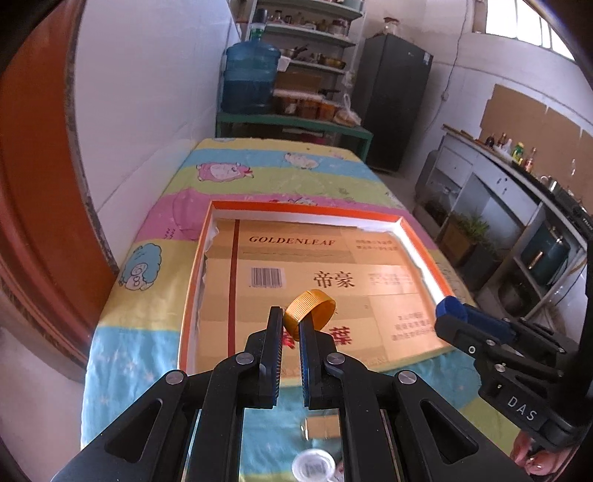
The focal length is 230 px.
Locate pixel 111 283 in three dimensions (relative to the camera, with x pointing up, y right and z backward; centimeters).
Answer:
(-3.5, -21.5, -20.9)

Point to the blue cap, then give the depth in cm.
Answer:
(450,306), 14.4 cm

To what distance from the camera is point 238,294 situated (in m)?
0.222

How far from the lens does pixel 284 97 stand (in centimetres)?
95.5

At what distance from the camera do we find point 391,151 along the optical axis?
2.057m

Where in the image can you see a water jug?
[249, 76]

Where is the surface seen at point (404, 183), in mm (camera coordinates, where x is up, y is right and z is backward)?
(730, 1161, -2094)

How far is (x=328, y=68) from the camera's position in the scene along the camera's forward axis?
5.161 feet

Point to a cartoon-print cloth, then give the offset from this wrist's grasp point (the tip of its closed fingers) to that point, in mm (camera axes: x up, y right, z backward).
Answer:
(258, 174), offset (200, -69, -320)

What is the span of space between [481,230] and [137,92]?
165.3 centimetres

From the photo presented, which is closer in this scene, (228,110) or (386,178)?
(228,110)

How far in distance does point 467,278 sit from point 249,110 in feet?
5.024

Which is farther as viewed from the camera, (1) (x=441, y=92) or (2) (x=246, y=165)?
(1) (x=441, y=92)

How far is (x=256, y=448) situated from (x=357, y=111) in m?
2.406

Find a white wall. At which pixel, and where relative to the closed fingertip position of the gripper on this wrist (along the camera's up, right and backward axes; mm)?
[148,111], offset (252, -219, -115)

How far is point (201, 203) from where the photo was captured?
1.109 feet

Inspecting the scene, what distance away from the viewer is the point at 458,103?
4.431 feet

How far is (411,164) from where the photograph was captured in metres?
2.112

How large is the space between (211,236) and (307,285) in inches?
5.35

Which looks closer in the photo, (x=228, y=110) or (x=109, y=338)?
(x=109, y=338)

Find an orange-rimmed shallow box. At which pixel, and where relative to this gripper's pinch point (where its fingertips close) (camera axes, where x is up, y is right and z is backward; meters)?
(296,207), offset (0.101, 0.007, -0.186)

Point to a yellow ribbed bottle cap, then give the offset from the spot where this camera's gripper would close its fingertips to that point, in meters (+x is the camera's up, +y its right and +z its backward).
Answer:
(301,305), offset (0.009, 0.005, 0.017)

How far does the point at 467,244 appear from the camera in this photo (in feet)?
3.510
